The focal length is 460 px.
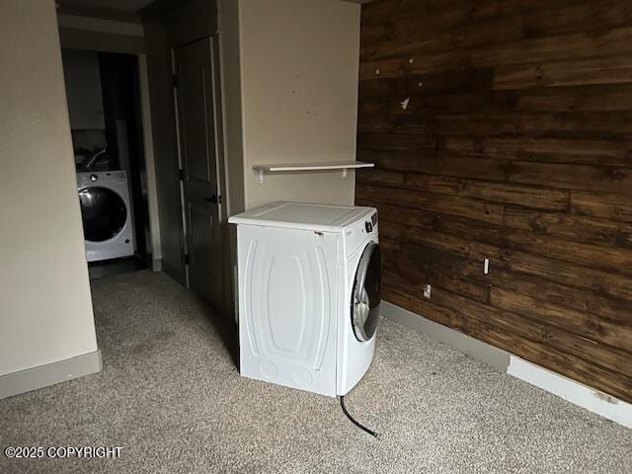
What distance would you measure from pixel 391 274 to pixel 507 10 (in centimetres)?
177

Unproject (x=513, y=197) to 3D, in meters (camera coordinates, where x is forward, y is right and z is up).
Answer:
(2.48, 1.06, 0.21)

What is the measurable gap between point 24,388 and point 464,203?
2.62 metres

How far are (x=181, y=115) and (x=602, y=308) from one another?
3.05 metres

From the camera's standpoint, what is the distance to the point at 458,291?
2871 mm

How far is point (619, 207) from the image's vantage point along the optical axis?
2.08 meters

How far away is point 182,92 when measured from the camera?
11.4 feet

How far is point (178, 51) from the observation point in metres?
3.44

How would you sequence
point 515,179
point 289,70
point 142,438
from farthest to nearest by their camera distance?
1. point 289,70
2. point 515,179
3. point 142,438

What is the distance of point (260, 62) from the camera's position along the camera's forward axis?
2.77 meters

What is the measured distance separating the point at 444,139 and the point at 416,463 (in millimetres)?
1799

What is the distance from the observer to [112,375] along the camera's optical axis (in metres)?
2.58

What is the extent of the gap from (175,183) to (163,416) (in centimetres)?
215

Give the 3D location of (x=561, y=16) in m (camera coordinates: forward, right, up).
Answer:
(2.17, 1.16, 1.04)

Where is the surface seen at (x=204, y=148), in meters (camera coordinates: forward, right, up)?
(3.27, -0.79, 0.63)

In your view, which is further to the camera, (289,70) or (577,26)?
(289,70)

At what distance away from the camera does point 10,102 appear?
2164 millimetres

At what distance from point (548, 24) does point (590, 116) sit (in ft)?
1.63

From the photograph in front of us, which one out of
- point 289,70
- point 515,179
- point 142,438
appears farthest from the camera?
point 289,70

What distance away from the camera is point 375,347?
9.62 feet

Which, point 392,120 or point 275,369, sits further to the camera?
point 392,120

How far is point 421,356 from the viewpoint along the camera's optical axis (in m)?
2.82
